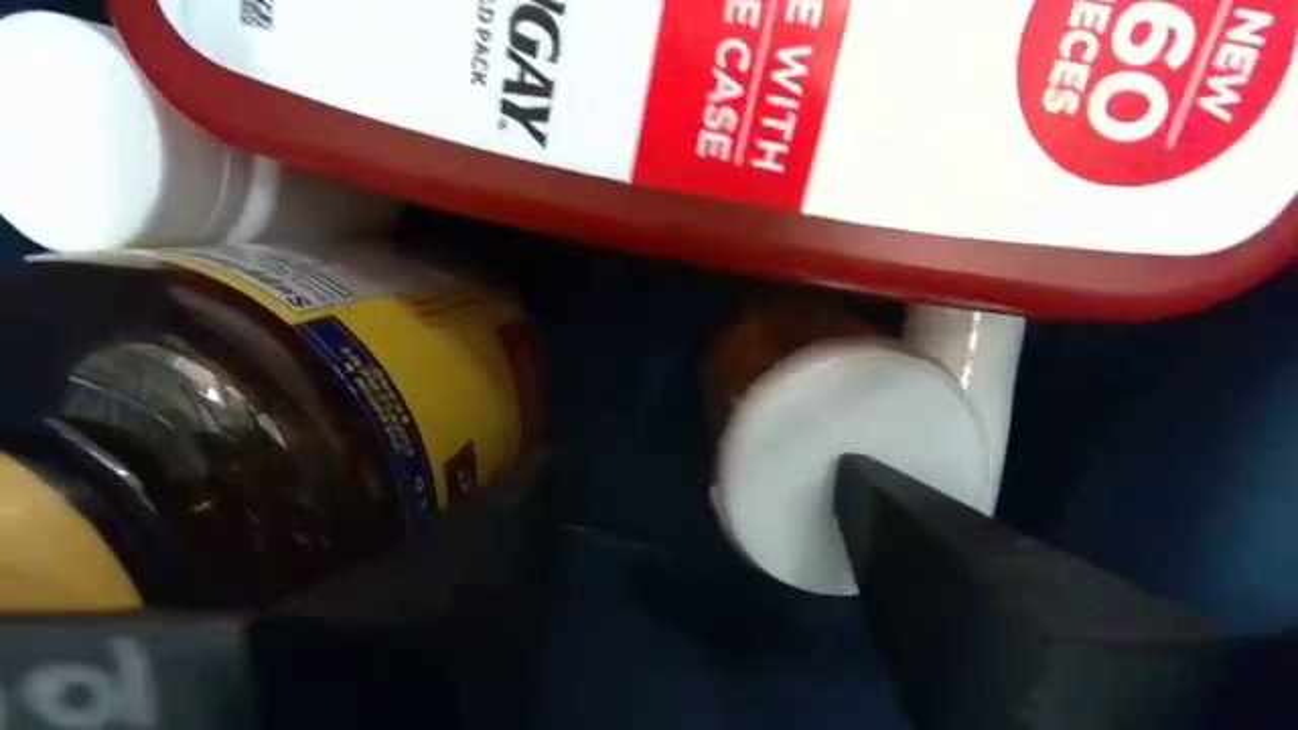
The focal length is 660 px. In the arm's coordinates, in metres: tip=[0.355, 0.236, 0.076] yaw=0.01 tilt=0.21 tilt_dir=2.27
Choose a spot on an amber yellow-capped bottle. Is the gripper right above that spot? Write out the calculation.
Amber yellow-capped bottle: pixel (262, 406)
Going straight down, the gripper lands at: (714, 485)
Gap right in the picture ≈ -0.051 m
Gap up in the picture ≈ 0.021 m
Picture right, in the arm's axes = (cos(yaw), sin(yaw)) = (cos(0.01), sin(0.01)) = (1.000, 0.010)
Picture up, in the arm's axes = (-sin(yaw), cos(yaw)) = (-0.010, 1.000)
Move = gap right × picture right + gap up × picture up = -0.051 × (1.000, 0.010) + 0.021 × (-0.010, 1.000) = (-0.051, 0.020) m
Goal = tip + move = (0.355, 0.236) + (-0.051, 0.020) = (0.304, 0.256) m
Length of the move = √((-0.051)² + 0.020²) = 0.055 m
Lined up (within 0.02 m)? 0.055 ≥ 0.02, so no
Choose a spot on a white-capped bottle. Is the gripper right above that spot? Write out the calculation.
White-capped bottle: pixel (802, 477)
Going straight down, the gripper lands at: (714, 485)
Gap right in the picture ≈ 0.014 m
Gap up in the picture ≈ 0.003 m
Picture right, in the arm's axes = (cos(yaw), sin(yaw)) = (cos(0.01), sin(0.01)) = (1.000, 0.010)
Picture up, in the arm's axes = (-sin(yaw), cos(yaw)) = (-0.010, 1.000)
Move = gap right × picture right + gap up × picture up = 0.014 × (1.000, 0.010) + 0.003 × (-0.010, 1.000) = (0.014, 0.003) m
Goal = tip + move = (0.355, 0.236) + (0.014, 0.003) = (0.369, 0.239) m
Length of the move = √(0.014² + 0.003²) = 0.014 m
Lined up (within 0.02 m)? 0.014 < 0.02, so yes
